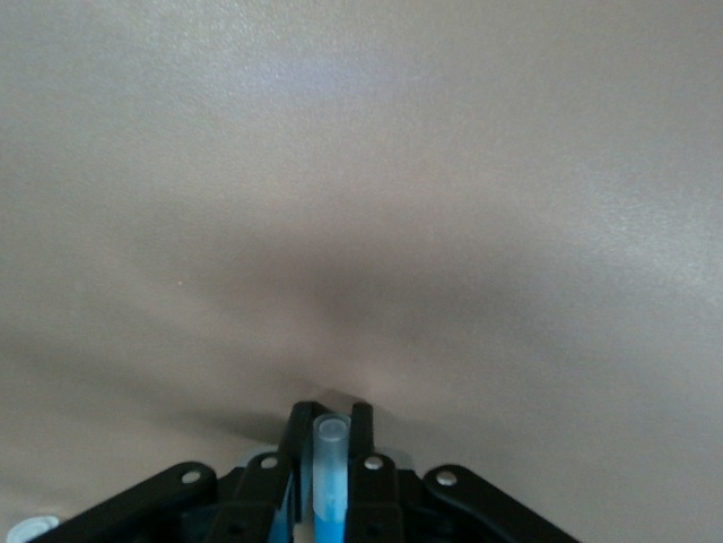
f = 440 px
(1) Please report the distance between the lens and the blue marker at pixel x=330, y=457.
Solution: 14.7 centimetres.
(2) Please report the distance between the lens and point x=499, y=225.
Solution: 14.5 centimetres.
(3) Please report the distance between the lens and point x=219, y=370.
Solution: 15.4 centimetres.
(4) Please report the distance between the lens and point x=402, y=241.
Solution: 14.5 centimetres.
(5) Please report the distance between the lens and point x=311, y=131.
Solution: 13.6 centimetres.
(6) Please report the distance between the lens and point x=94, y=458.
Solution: 16.1 centimetres.
